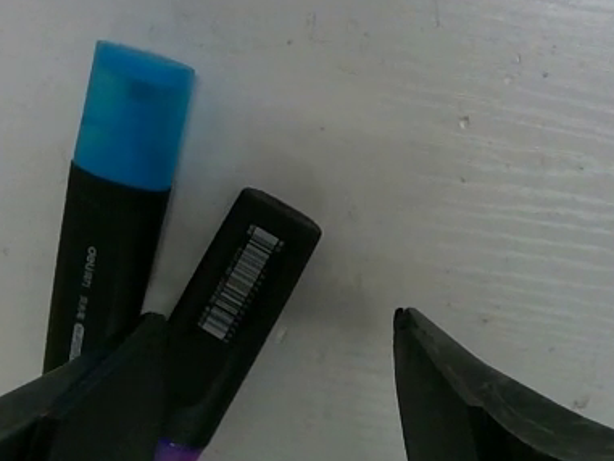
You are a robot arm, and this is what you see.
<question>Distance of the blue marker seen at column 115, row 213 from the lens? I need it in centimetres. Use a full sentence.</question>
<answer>The blue marker seen at column 115, row 213 lies at roughly 16.3cm from the camera.</answer>
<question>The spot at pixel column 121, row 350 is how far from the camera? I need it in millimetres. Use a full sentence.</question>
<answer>The camera sees the spot at pixel column 121, row 350 at a depth of 114mm.</answer>
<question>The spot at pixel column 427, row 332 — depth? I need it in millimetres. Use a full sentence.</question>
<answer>Along the camera's viewing axis, the spot at pixel column 427, row 332 is 124mm out.</answer>
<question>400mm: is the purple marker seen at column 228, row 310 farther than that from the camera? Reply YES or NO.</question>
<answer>NO</answer>
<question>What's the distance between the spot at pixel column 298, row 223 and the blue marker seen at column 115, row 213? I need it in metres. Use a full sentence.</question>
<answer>The segment joining the spot at pixel column 298, row 223 and the blue marker seen at column 115, row 213 has a length of 0.047m.</answer>
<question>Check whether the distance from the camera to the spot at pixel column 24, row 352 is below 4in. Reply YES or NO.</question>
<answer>NO</answer>
